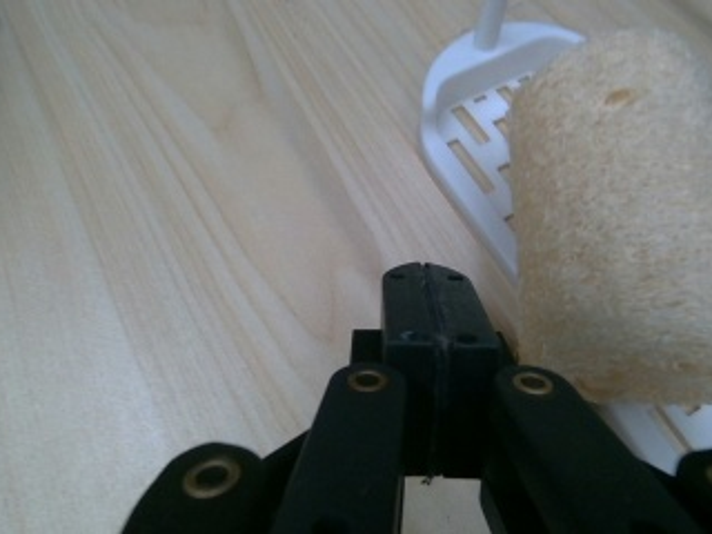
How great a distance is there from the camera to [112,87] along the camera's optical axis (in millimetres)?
172

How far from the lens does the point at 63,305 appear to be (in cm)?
14.0

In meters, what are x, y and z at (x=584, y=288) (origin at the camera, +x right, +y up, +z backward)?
(0.050, -0.005, -0.104)

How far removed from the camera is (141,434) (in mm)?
125

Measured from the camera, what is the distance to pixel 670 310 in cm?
9.3

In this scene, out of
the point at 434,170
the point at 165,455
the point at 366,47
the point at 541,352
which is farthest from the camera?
the point at 366,47

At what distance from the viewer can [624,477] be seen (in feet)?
0.167

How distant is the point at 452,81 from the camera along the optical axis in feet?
0.501

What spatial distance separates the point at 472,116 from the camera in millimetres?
160

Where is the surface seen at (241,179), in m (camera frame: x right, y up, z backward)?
(-0.036, 0.028, -0.155)

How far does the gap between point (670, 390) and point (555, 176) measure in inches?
2.08

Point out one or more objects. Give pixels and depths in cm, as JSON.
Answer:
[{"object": "tan loofah sponge", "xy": [641, 223], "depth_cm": 9.8}]

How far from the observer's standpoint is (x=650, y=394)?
0.334ft

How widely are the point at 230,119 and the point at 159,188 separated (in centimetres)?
3.3

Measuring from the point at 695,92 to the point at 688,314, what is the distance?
1.92 inches

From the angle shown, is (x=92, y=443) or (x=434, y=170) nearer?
(x=92, y=443)

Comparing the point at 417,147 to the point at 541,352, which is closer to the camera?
the point at 541,352

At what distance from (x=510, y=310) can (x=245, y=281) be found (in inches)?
3.00
